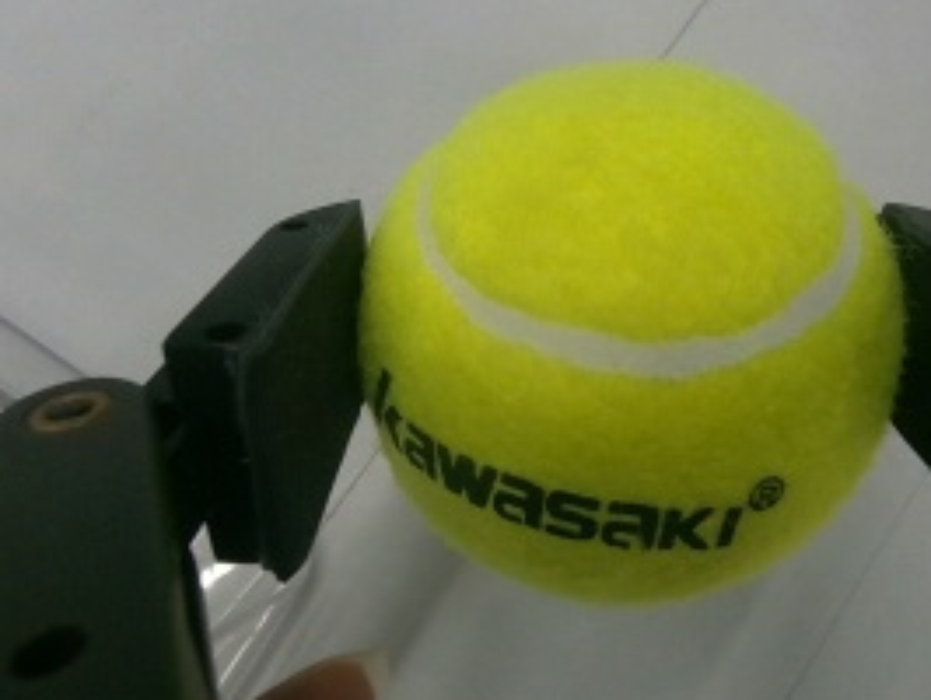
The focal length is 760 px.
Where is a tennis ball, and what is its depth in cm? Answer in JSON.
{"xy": [628, 313], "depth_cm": 8.1}
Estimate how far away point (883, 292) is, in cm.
9.3
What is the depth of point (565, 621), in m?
0.142
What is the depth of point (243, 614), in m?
0.140
